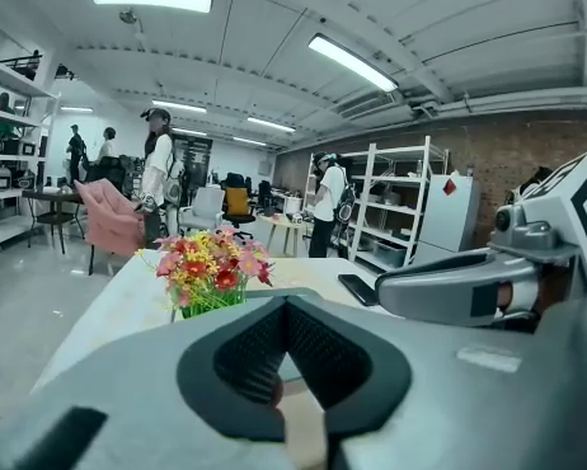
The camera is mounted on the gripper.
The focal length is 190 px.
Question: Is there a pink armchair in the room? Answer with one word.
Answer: Yes

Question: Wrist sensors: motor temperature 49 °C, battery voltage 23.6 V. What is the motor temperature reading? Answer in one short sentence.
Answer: The motor temperature is 49 °C.

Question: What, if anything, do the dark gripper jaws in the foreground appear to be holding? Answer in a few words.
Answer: Nothing clearly visible

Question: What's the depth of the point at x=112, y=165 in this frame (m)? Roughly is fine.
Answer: Along the camera's viewing axis, the point at x=112, y=165 is 2.1 m out.

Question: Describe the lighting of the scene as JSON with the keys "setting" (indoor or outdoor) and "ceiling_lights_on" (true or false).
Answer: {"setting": "indoor", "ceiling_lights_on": true}

